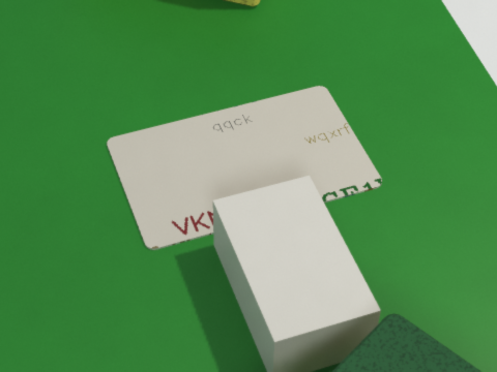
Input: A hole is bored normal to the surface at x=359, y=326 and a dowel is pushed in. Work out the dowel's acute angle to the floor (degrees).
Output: 0°
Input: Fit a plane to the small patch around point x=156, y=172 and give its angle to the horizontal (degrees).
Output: 0°
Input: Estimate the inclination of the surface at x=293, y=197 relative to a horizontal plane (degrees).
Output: 0°
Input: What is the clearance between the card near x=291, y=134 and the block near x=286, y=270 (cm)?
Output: 0.4 centimeters
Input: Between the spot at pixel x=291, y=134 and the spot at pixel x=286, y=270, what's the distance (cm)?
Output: 8.0 centimeters
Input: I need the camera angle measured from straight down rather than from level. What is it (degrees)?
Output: 41°
